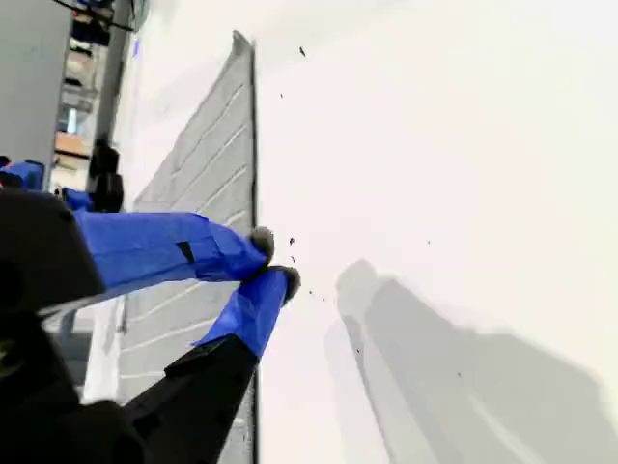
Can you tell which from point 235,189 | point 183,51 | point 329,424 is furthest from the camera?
point 183,51

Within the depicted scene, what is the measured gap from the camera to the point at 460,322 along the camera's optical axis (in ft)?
0.366

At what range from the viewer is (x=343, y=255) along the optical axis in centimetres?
15.6

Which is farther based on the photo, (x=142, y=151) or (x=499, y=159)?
(x=142, y=151)

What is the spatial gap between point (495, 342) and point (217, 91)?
0.252 metres

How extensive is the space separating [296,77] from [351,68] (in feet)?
0.144

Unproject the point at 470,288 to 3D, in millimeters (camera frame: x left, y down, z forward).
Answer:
(-40, 14, 110)

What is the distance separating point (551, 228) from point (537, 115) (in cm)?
2.7

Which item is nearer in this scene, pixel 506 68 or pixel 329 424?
pixel 506 68

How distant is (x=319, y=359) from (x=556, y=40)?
0.399 ft

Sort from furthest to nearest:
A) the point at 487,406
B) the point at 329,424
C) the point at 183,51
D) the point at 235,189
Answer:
the point at 183,51 → the point at 235,189 → the point at 329,424 → the point at 487,406

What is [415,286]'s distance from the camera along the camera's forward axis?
12.5 centimetres

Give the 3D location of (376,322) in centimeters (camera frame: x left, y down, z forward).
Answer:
(-2.0, 2.9, 13.7)

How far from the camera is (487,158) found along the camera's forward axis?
110 millimetres

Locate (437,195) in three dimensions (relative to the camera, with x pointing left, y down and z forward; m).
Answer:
(-0.035, -0.010, 0.122)

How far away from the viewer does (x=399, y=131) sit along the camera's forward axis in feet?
0.457

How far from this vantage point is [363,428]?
13.7cm

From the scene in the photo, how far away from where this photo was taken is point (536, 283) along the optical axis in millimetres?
96

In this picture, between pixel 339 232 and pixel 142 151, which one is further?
pixel 142 151

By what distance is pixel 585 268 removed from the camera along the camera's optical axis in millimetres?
88

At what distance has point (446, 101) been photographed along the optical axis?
0.124m

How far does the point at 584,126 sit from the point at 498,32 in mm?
37

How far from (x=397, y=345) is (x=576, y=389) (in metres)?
0.050
